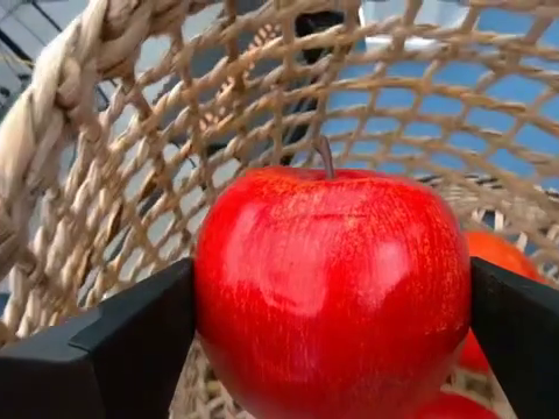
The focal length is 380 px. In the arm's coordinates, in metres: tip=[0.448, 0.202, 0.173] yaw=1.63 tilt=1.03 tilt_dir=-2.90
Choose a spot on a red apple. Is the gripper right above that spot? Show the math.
Red apple: at (330, 292)
Spot straight below the gripper: (330, 278)
Offset right in the image ~ 0.005 m
Offset up in the image ~ -0.016 m
Image right, in the arm's axes = (cos(yaw), sin(yaw)) = (cos(1.63), sin(1.63)) = (-0.059, 0.998)
Image up, in the arm's axes = (-sin(yaw), cos(yaw)) = (-0.998, -0.059)
Move = offset right * image right + offset up * image up = 0.005 * (-0.059, 0.998) + (-0.016) * (-0.998, -0.059) = (0.016, 0.006) m
New position = tip + move = (0.448, 0.202) + (0.016, 0.006) = (0.464, 0.208) m
Length of the move = sqrt(0.016**2 + 0.006**2) = 0.017 m
Lined up (within 0.02 m)? 0.017 < 0.02, so yes
